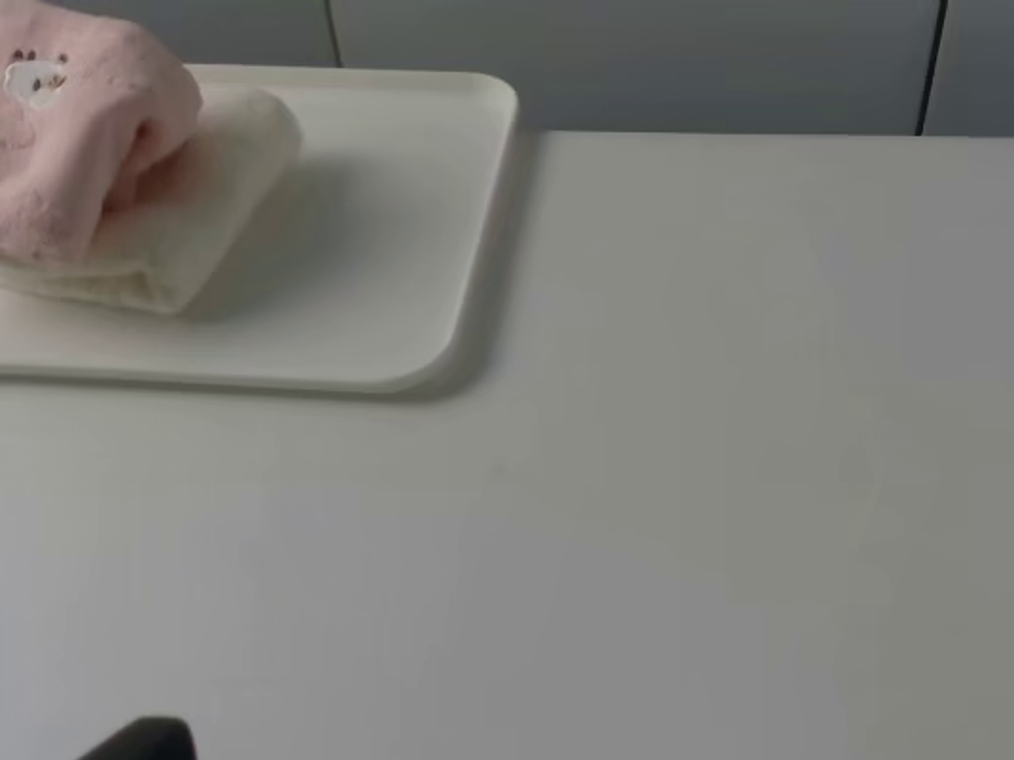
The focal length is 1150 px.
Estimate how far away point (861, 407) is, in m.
0.501
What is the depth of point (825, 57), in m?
0.668
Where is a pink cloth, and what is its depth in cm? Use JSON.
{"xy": [99, 103], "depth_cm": 50.8}
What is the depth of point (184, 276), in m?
0.536
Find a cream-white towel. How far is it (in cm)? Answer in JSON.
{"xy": [161, 246], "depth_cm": 53.1}
